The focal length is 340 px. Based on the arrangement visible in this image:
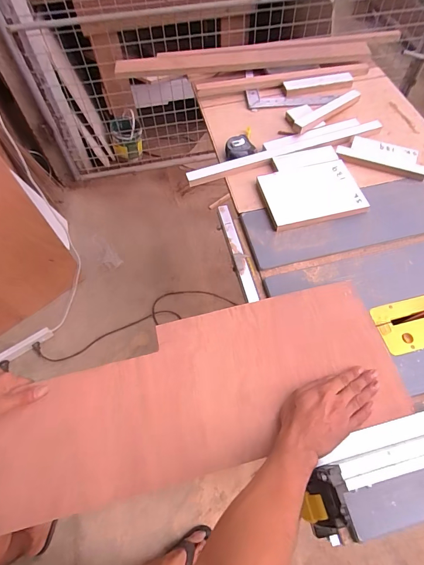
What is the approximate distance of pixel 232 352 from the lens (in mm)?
578

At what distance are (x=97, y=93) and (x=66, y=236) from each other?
617 mm

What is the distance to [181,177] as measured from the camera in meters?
1.887

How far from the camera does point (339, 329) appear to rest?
59.5 centimetres

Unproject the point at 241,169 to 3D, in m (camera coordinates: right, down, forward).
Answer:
(0.073, -0.270, 0.799)

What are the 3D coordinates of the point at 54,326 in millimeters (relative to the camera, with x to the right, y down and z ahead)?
(-637, 177, 1407)

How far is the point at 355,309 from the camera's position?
0.613m

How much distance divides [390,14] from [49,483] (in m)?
1.972

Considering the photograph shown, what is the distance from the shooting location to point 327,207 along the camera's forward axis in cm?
71.7

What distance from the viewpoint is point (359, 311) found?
613mm

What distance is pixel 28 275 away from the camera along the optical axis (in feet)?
4.184

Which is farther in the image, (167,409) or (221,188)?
(221,188)

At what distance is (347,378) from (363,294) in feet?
0.593

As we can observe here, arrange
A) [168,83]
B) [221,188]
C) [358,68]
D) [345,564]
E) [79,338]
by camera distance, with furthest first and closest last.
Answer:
1. [221,188]
2. [168,83]
3. [79,338]
4. [345,564]
5. [358,68]

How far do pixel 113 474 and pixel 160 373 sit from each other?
155 millimetres

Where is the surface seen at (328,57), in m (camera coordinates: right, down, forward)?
(0.343, -0.655, 0.960)

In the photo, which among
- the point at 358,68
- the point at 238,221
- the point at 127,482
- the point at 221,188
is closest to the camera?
the point at 127,482

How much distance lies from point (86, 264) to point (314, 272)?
1154mm

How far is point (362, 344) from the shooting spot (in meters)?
0.582

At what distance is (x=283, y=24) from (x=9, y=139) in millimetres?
1192

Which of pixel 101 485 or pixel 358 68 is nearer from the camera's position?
pixel 101 485

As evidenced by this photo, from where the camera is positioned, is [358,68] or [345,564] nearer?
[358,68]

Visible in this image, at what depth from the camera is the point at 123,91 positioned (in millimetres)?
1436
